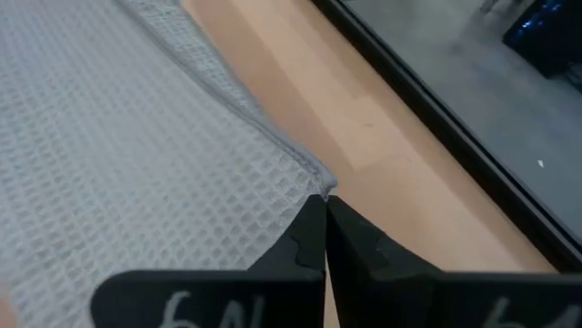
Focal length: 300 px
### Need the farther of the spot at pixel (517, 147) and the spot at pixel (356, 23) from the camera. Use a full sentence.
Between the spot at pixel (517, 147) and the spot at pixel (356, 23), the one lying at greater depth is the spot at pixel (517, 147).

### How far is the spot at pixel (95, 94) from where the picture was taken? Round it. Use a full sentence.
Judging by eye, the spot at pixel (95, 94) is 22 centimetres from the camera.

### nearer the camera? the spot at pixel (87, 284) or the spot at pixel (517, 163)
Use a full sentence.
Of the spot at pixel (87, 284) and the spot at pixel (517, 163), the camera is closer to the spot at pixel (87, 284).

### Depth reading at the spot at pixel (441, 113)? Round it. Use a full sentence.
The z-distance from the camera to the spot at pixel (441, 113) is 29 centimetres.

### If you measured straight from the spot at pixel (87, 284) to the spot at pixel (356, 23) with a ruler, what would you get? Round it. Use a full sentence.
The direct distance between the spot at pixel (87, 284) and the spot at pixel (356, 23) works out to 34 centimetres.

